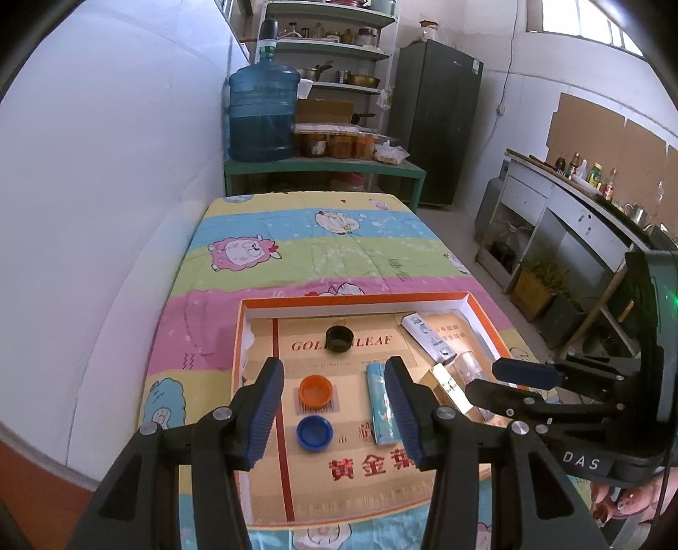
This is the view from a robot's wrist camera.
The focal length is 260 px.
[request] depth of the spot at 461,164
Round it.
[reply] roughly 6 ft
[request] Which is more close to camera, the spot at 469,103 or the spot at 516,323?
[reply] the spot at 516,323
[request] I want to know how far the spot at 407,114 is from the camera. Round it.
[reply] roughly 5 ft
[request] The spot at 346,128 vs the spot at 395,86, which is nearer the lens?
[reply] the spot at 346,128
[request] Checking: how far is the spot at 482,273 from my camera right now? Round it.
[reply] roughly 5 ft
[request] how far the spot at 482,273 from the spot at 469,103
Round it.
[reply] roughly 5 ft
